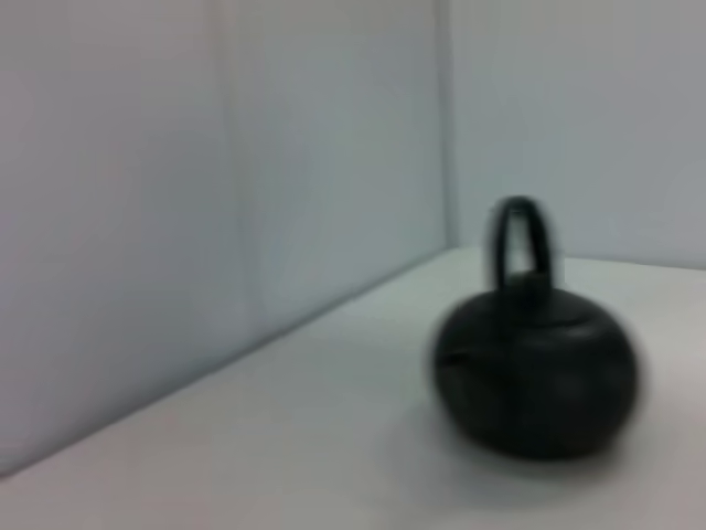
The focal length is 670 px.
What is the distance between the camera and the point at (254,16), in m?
0.580

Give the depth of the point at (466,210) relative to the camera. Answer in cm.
94.0

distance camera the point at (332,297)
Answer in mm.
700

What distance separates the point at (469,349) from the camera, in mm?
410

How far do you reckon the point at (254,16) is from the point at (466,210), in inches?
18.0

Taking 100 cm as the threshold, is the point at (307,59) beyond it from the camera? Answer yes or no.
No.

